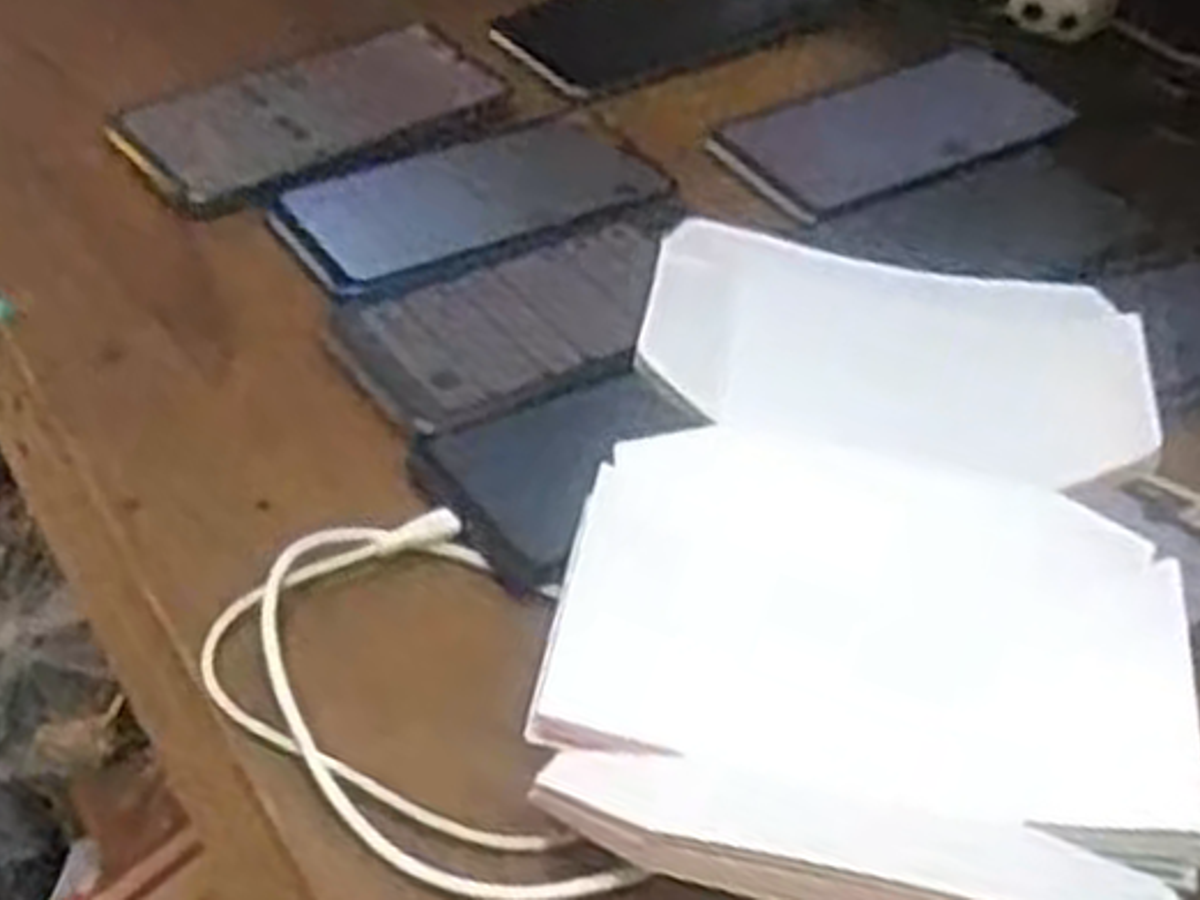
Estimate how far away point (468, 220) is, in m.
0.743
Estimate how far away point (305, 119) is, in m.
0.783
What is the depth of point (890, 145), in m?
0.789
